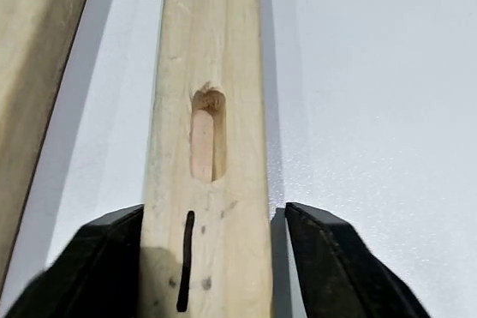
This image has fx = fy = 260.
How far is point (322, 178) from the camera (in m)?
0.113
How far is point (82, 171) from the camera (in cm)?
11.7
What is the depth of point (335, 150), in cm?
11.6
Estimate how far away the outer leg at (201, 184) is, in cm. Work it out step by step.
Actual size ≈ 4.1 cm
Edge pixels: (145, 184), (266, 184)
Apparent size = 266 − 145 = 121 px
Depth = focal length × actual size ÷ apparent size = 260 × 4.1 ÷ 121 = 8.8 cm
